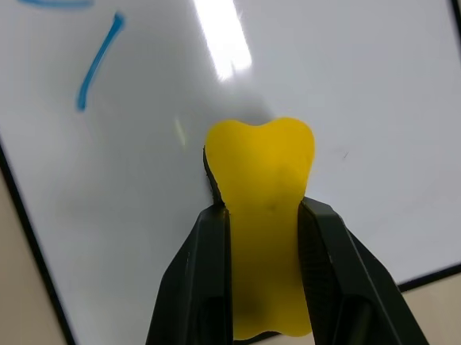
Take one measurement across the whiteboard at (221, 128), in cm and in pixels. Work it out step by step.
True size: about 19.0 cm
Opposite edges: (21, 194), (459, 50)
Apparent size = sqrt((459 - 21)^2 + (194 - 50)^2) = 461 px
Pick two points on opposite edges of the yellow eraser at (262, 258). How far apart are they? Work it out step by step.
True size: about 5.9 cm
Opposite edges: (258, 126), (265, 330)
Apparent size = sqrt((265 - 258)^2 + (330 - 126)^2) = 204 px
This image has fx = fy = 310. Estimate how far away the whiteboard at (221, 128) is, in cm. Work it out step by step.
Distance from the camera = focal length * true size / apparent size = 310 * 19.0 / 461 = 12.8 cm
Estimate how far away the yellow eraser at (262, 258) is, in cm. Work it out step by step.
Distance from the camera = focal length * true size / apparent size = 310 * 5.9 / 204 = 9.0 cm
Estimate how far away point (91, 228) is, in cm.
12.7
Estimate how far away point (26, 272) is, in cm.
12.5
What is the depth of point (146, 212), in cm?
12.8
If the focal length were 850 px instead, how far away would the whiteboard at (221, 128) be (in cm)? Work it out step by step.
Distance from the camera = focal length * true size / apparent size = 850 * 19.0 / 461 = 35.0 cm
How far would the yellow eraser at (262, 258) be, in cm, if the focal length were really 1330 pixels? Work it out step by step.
Distance from the camera = focal length * true size / apparent size = 1330 * 5.9 / 204 = 38.5 cm
